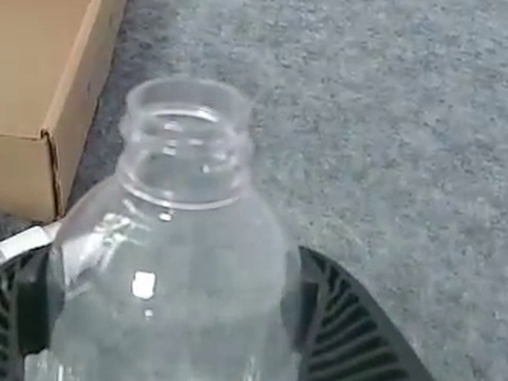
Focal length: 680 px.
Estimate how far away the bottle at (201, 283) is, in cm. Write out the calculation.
Real size ≈ 4.3 cm
Opposite edges: (49, 282), (298, 285)
Size in the image = √((298 − 49)² + (285 − 282)²) = 249 px
Distance = focal length × real size ÷ size in the image = 680 × 4.3 ÷ 249 = 11.7 cm
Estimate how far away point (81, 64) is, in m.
0.257
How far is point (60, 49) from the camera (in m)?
0.330
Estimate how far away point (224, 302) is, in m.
0.113
